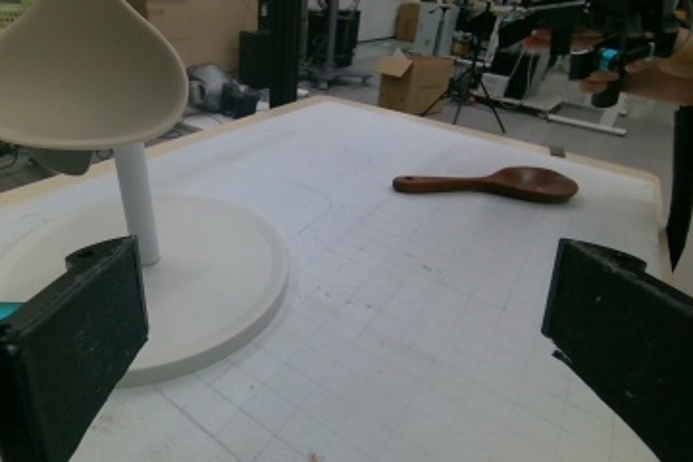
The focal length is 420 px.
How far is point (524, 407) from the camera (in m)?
0.23
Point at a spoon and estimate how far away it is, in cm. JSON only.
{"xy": [528, 183], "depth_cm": 46.5}
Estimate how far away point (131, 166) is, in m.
0.26
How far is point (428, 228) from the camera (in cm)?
39.5
